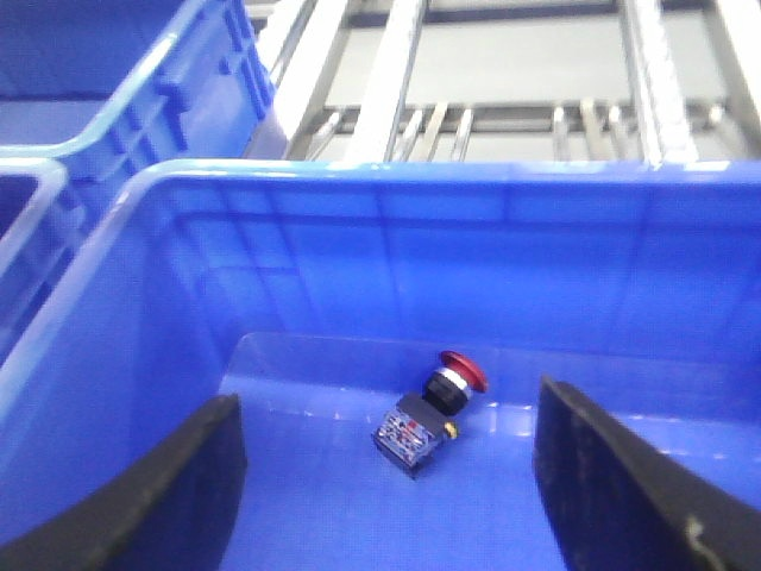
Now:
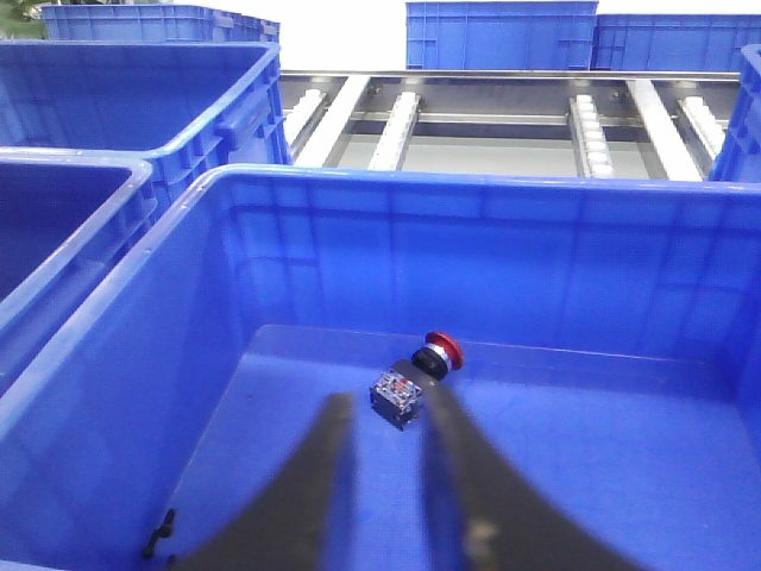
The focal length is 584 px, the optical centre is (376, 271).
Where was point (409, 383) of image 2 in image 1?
[419, 427]
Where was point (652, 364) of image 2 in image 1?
[729, 374]
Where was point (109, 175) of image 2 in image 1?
[12, 184]
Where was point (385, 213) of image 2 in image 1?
[376, 218]
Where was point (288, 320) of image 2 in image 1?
[274, 328]
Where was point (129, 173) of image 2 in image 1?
[36, 182]
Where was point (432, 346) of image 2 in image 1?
[446, 372]
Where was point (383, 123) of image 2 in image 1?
[385, 15]
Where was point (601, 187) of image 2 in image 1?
[677, 182]
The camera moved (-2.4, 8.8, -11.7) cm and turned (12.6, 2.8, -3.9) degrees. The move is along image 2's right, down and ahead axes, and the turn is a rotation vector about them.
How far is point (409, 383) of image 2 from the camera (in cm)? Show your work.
Match in image 1: (419, 427)
Lens distortion: small
Corrected for the turn = (419, 427) rotated by (-12.6, -2.8, 3.9) degrees = (377, 577)
Disparity in y = 577 − 383 = 194 px
Pixels from centre = 577 − 271 = 306 px
Depth = (focal length × move down − pixels from centre × move ahead) / disparity = (584 × 8.8 − 306 × (-11.7)) / 194 = (5139.2 − (-3580.2)) / 194 = 8719.4 / 194 = 44.9 cm
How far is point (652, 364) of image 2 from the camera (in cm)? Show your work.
Match in image 1: (729, 374)
Lens distortion: small
Corrected for the turn = (729, 374) rotated by (-12.6, -2.8, 3.9) degrees = (702, 534)
Disparity in y = 534 − 364 = 170 px
Pixels from centre = 534 − 271 = 263 px
Depth = (focal length × move down − pixels from centre × move ahead) / disparity = (584 × 8.8 − 263 × (-11.7)) / 170 = (5139.2 − (-3077.1)) / 170 = 8216.3 / 170 = 48.3 cm
